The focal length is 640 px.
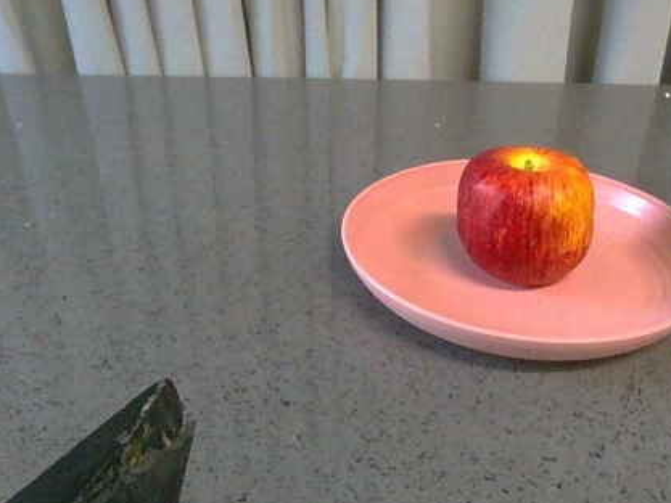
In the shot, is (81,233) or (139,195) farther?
(139,195)

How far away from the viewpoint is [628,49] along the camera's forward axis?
69.2 centimetres

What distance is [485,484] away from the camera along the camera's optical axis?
0.234m

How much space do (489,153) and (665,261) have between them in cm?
11.6

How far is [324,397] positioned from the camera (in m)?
0.279

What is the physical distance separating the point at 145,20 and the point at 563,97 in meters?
0.465

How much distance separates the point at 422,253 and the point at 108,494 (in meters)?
0.303

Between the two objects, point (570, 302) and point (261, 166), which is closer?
point (570, 302)

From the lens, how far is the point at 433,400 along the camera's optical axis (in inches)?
10.79

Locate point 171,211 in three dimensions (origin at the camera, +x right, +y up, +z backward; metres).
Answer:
(-0.111, 0.027, -0.446)

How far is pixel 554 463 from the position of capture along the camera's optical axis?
241 mm

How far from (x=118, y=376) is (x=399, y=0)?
534 millimetres

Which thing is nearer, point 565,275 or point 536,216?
point 536,216

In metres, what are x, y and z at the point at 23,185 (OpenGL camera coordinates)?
(-0.230, 0.049, -0.490)

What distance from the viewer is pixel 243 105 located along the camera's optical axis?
66.4cm

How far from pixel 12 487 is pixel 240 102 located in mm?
491

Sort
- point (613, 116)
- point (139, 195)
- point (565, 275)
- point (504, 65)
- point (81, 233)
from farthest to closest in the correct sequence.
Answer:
point (504, 65) > point (613, 116) > point (139, 195) > point (81, 233) > point (565, 275)

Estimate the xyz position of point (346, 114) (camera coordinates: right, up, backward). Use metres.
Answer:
(0.012, 0.134, -0.632)

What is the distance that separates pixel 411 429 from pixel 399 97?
19.18 inches

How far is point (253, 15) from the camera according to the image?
2.336ft

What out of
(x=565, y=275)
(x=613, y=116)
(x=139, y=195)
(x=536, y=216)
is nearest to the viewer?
(x=536, y=216)

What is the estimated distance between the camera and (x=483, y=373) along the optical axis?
11.36 inches

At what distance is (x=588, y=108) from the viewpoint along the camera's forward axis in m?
0.644
